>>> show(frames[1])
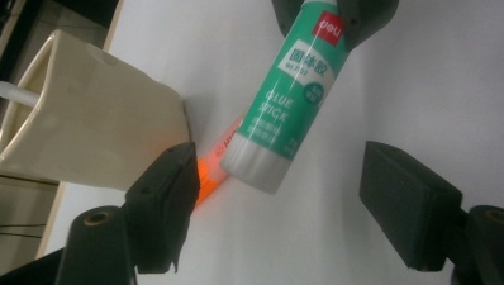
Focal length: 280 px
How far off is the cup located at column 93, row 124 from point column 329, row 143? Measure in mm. 143
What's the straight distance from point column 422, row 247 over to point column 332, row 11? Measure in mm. 81
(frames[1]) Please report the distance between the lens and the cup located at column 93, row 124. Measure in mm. 168
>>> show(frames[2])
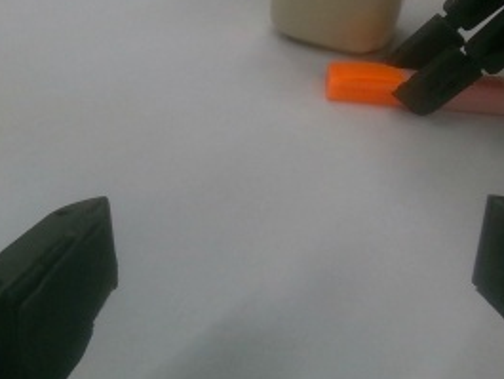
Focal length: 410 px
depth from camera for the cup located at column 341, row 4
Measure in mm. 243
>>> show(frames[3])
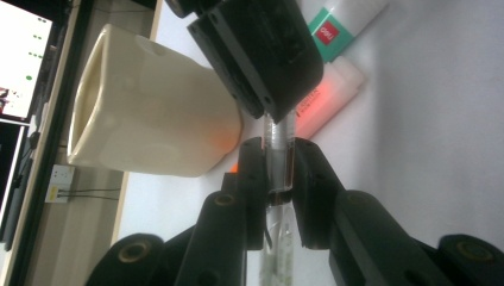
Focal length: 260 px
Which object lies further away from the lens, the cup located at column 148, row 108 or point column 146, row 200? point column 146, row 200
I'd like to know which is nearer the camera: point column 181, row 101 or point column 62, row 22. point column 181, row 101
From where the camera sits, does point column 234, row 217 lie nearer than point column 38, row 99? yep
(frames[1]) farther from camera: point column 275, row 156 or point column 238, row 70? point column 238, row 70
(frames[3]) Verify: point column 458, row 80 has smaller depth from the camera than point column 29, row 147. yep
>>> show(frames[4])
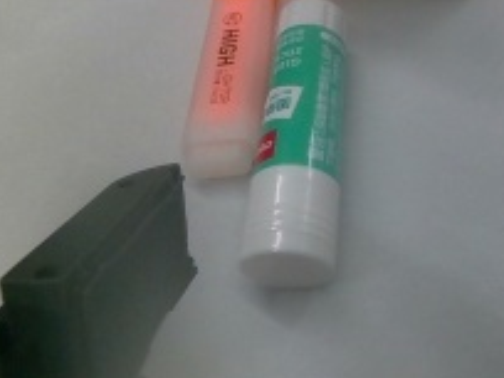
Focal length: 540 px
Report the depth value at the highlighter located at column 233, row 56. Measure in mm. 191
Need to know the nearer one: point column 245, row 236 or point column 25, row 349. point column 25, row 349
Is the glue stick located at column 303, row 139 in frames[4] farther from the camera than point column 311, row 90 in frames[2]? nope
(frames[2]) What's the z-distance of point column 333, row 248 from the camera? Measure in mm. 168
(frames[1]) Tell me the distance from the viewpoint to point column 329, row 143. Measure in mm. 157
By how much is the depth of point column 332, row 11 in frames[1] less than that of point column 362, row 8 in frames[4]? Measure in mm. 108
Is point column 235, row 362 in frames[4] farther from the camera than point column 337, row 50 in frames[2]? nope
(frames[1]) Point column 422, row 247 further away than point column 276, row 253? nope
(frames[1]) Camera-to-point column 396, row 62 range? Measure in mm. 148
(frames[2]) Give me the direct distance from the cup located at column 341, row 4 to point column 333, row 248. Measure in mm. 154
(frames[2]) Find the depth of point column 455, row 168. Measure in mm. 205
